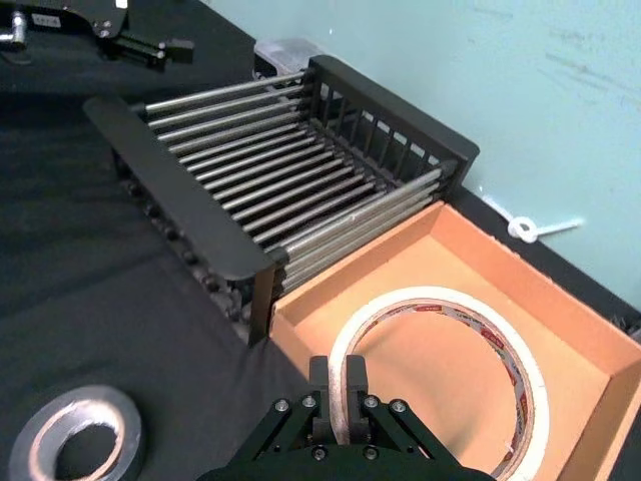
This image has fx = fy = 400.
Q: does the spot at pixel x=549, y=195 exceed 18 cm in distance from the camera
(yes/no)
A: yes
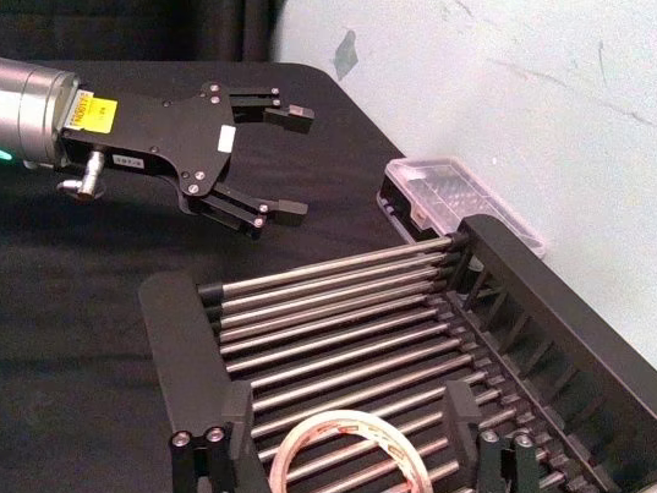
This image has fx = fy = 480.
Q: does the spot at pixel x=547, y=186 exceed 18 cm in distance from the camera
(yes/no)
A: yes
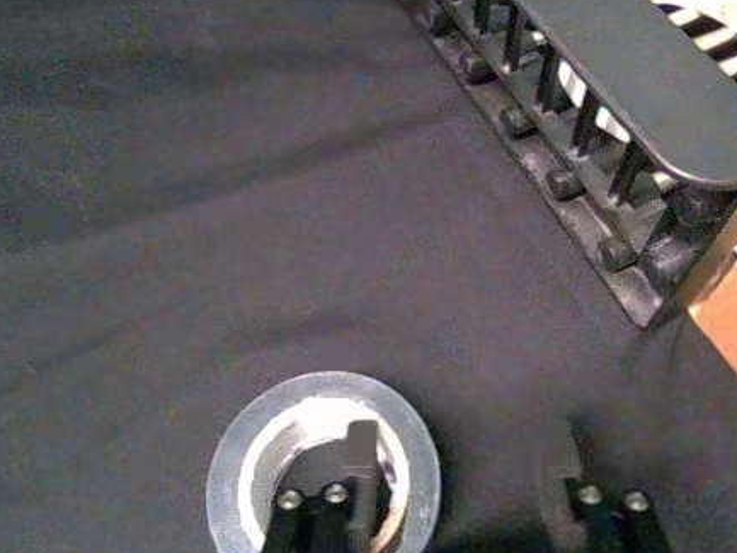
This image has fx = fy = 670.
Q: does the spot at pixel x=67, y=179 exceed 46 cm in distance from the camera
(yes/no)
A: no
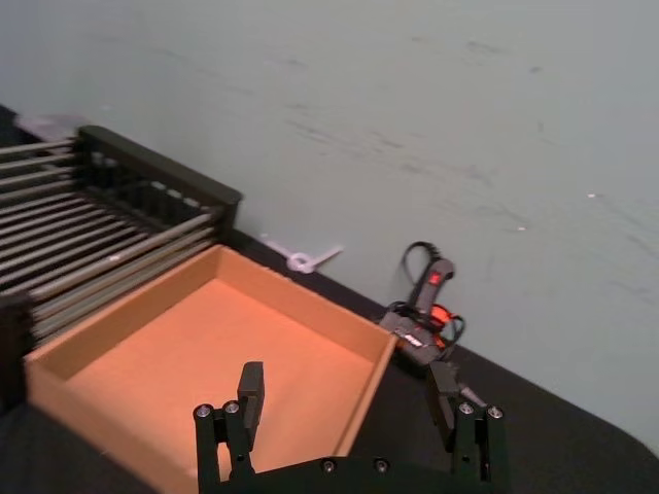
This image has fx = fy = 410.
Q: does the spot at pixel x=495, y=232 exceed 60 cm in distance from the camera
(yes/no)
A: no
